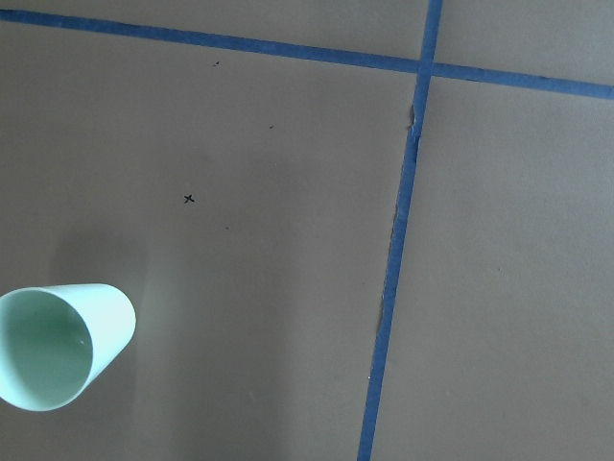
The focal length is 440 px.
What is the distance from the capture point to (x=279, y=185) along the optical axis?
0.34 meters

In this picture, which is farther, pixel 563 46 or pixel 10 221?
pixel 10 221

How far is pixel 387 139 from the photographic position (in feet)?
1.11

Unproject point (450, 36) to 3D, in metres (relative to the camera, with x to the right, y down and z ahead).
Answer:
(0.107, -0.145, 0.334)

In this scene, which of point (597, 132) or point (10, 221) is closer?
point (597, 132)

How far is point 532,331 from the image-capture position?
33.8 centimetres

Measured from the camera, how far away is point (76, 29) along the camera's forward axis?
0.35 meters

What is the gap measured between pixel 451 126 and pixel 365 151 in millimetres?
68

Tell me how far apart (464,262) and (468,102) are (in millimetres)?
122

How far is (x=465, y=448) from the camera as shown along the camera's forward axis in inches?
13.51

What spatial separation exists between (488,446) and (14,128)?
448 millimetres

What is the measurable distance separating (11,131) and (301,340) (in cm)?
28.4

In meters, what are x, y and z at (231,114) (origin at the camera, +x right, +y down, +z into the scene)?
(-0.059, -0.088, 0.343)

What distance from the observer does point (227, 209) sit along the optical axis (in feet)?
1.13

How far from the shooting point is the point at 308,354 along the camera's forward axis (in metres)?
0.35

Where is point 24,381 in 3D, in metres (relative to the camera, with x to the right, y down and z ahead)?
(-0.186, 0.100, 0.290)

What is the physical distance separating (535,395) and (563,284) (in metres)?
0.09

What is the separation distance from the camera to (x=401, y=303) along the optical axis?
1.122ft

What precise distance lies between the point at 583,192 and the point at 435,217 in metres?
0.11

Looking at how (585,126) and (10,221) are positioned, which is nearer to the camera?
(585,126)

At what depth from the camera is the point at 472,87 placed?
335 millimetres
